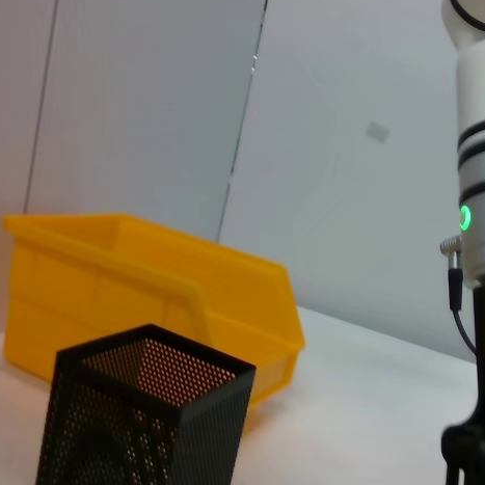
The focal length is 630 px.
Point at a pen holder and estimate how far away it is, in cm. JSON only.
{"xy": [149, 404], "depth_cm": 27.8}
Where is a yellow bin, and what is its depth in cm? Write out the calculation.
Pixel: (92, 276)
Endpoints: (11, 287), (300, 326)
Size in the image = √((300 − 11)² + (326 − 287)²) = 292 px
True size ≈ 23.5 cm
Distance from the camera = focal length × true size / size in the image = 630 × 23.5 / 292 = 50.7 cm
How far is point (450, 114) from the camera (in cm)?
85.0
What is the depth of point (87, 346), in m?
0.32
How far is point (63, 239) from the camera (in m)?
0.47
